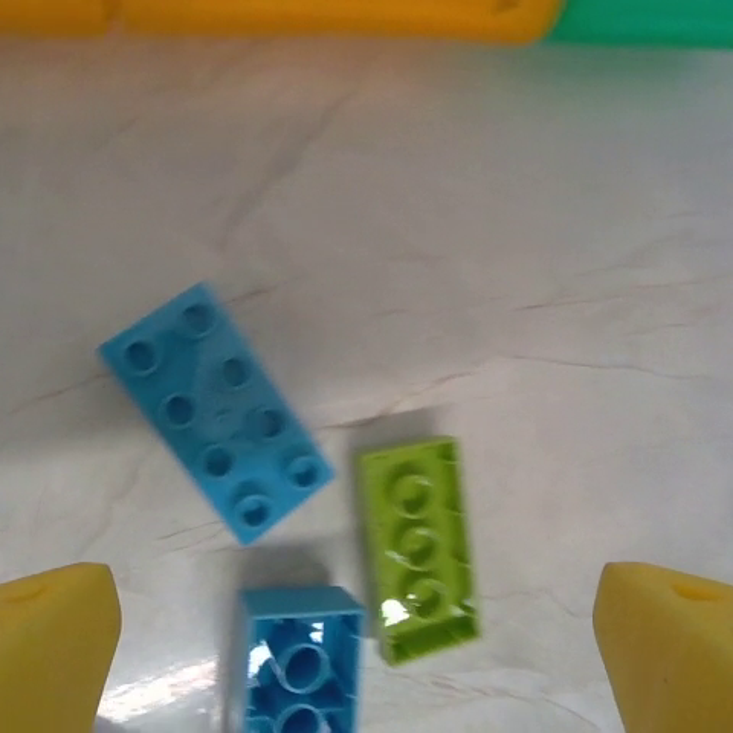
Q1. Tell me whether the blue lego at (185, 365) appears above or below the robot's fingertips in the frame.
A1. above

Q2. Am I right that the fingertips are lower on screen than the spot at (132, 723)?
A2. nope

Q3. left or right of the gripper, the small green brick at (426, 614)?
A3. right

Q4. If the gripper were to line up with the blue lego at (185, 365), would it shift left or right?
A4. left

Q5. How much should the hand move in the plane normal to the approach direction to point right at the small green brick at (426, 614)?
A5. 0.9 in right, 2.9 in down

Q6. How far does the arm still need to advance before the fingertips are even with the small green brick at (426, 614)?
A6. about 2.5 in

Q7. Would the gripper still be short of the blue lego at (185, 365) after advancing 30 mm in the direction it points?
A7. yep

